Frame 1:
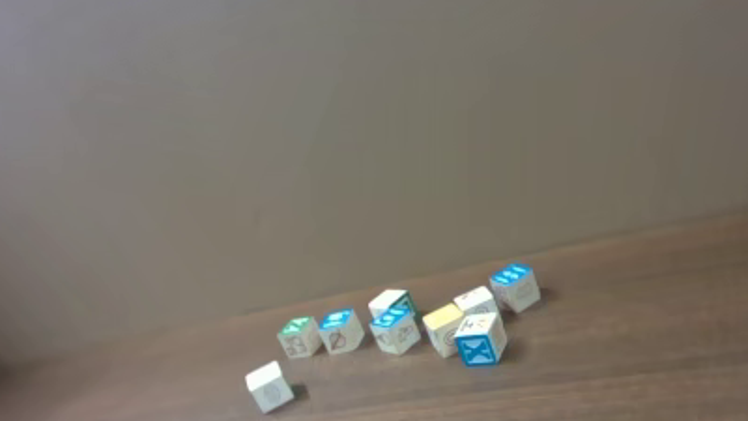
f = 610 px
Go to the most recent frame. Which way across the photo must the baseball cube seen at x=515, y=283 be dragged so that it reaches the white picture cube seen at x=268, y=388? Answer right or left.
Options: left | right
left
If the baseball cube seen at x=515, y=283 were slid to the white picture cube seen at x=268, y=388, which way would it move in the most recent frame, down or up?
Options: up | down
down
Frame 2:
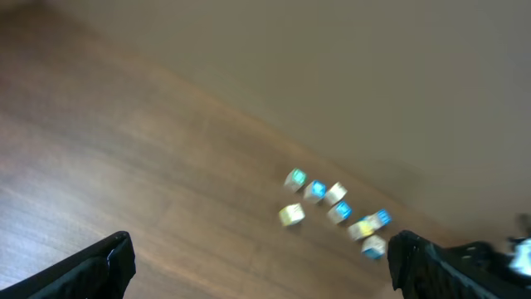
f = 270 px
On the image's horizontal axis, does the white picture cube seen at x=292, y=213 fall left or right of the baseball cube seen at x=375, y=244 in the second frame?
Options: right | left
left
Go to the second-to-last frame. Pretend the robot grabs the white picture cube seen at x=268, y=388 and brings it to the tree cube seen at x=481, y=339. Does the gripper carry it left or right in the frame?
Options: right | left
right
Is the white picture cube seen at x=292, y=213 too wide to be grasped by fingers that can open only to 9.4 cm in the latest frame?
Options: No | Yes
No
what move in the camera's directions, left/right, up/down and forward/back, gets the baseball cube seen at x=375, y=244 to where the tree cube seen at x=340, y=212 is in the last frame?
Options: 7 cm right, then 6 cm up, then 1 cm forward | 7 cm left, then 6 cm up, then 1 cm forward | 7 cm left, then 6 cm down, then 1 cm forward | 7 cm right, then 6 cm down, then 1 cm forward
7 cm left, then 6 cm up, then 1 cm forward
